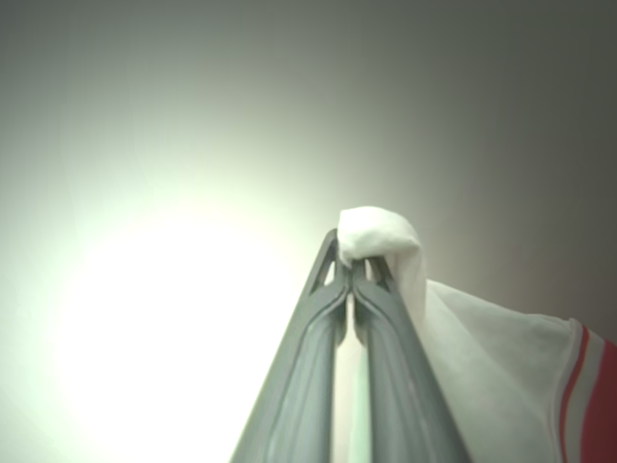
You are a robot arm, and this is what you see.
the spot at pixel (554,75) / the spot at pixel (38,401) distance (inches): 18.2
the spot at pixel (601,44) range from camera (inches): 10.8
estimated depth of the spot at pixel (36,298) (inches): 10.0
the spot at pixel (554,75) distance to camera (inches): 10.7
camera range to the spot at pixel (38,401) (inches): 10.0
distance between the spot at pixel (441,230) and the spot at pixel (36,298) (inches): 11.5
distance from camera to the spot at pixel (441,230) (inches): 10.5
